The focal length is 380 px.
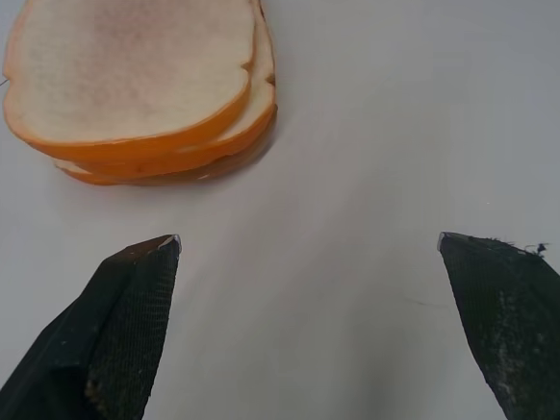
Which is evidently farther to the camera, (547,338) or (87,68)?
(87,68)

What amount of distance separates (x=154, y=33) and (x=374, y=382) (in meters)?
0.177

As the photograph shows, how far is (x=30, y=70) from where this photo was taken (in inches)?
6.60

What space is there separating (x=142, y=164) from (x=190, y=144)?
0.021 metres

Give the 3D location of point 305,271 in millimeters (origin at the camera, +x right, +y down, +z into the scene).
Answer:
(11, 26, 162)

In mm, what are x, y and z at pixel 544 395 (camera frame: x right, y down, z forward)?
(44, 31, 63)

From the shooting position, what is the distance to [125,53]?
17.3cm

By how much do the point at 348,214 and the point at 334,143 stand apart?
4.1 cm

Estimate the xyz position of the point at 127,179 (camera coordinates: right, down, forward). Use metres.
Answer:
(-0.065, -0.013, 0.164)

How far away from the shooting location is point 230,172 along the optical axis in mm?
191

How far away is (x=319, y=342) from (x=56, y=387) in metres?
0.106

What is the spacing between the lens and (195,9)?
186mm

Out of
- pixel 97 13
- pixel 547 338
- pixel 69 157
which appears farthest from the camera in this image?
pixel 97 13

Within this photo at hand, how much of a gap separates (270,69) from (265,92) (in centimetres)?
1.5

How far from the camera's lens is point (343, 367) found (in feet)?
0.462

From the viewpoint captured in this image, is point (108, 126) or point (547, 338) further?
point (108, 126)

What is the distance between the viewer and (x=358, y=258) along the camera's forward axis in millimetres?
161

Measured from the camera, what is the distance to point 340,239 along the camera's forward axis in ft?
0.550

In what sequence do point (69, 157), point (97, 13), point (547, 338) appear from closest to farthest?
point (547, 338) → point (69, 157) → point (97, 13)

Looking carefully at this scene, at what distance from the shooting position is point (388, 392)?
0.132m

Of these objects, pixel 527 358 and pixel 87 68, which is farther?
pixel 87 68

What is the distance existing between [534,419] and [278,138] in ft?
0.521

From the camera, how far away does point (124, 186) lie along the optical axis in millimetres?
191
